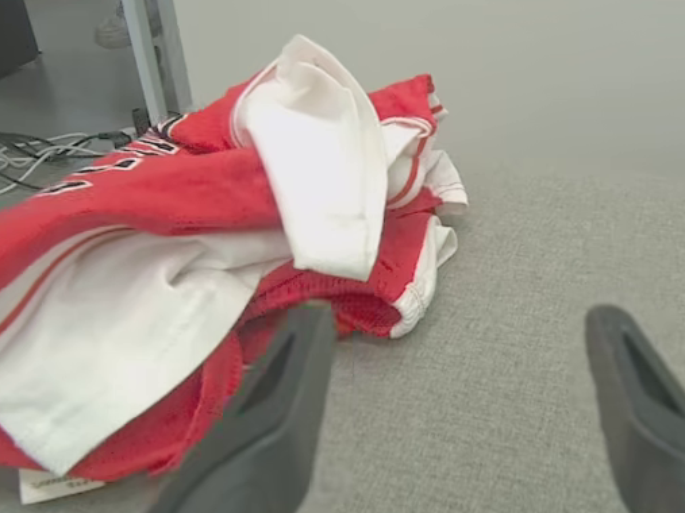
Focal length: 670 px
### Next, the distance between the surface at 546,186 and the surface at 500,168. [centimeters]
4.7 cm

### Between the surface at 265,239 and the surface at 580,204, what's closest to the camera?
the surface at 265,239

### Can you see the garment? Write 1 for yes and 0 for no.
1

